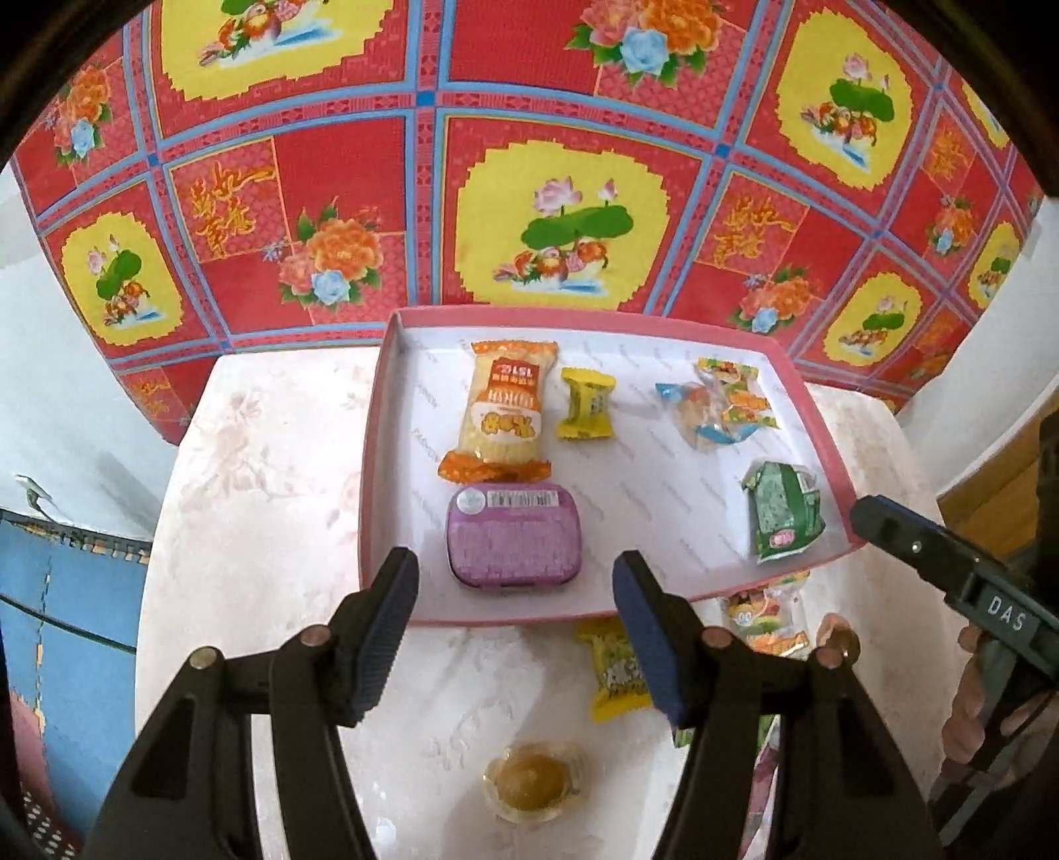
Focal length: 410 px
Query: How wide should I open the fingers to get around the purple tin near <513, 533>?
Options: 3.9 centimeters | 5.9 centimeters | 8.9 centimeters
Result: 5.9 centimeters
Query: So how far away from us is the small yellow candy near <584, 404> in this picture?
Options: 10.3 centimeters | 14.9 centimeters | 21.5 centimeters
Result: 21.5 centimeters
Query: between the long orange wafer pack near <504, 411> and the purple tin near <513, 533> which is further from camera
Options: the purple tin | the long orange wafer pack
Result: the long orange wafer pack
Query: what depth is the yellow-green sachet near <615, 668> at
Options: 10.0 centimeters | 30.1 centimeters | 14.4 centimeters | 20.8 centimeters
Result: 14.4 centimeters
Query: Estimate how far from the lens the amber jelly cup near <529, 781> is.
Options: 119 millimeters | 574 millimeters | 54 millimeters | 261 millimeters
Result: 119 millimeters
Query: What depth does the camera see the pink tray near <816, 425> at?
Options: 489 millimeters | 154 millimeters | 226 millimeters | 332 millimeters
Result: 226 millimeters
